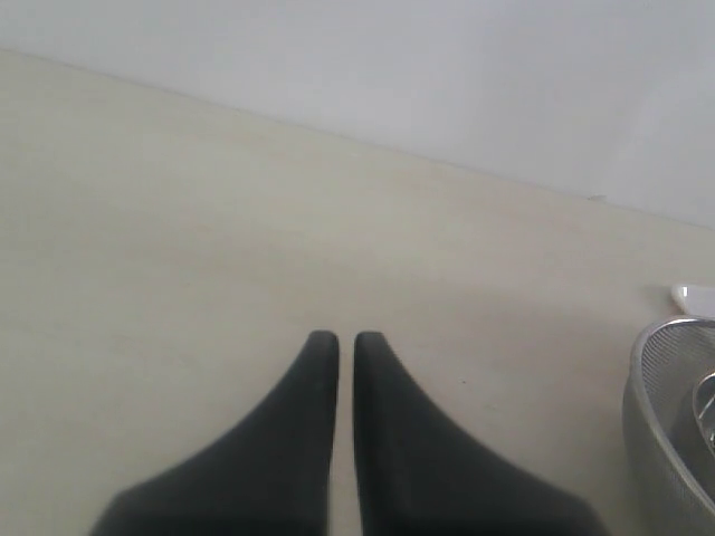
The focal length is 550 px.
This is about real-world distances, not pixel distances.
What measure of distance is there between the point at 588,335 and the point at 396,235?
186 millimetres

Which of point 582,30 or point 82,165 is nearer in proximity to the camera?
point 82,165

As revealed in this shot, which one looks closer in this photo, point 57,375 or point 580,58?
point 57,375

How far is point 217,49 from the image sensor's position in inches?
24.72

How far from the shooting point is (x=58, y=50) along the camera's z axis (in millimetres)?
636

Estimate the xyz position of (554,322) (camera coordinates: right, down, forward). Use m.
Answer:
(0.169, 0.067, 0.470)

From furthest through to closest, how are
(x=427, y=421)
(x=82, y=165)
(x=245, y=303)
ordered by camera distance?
1. (x=82, y=165)
2. (x=245, y=303)
3. (x=427, y=421)

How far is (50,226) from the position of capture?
403 millimetres

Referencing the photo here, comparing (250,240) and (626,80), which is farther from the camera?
(626,80)

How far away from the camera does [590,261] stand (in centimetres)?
57.8

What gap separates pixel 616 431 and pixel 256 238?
301 millimetres

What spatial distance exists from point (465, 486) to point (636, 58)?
667mm

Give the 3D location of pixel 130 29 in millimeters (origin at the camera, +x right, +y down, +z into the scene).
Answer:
(-251, -238, 619)

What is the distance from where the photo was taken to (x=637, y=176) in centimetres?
70.7

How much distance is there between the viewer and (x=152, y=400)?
0.999 feet

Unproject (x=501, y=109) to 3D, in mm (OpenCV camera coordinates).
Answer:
(173, -159, 658)

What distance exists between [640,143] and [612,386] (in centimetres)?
38.2

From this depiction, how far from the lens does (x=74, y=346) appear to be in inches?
12.65

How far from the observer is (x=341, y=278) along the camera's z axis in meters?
0.440

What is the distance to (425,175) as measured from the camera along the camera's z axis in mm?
646

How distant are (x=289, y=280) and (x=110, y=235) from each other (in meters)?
0.137

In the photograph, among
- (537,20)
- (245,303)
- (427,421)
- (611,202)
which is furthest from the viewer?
(611,202)

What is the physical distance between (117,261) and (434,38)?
41.3 cm
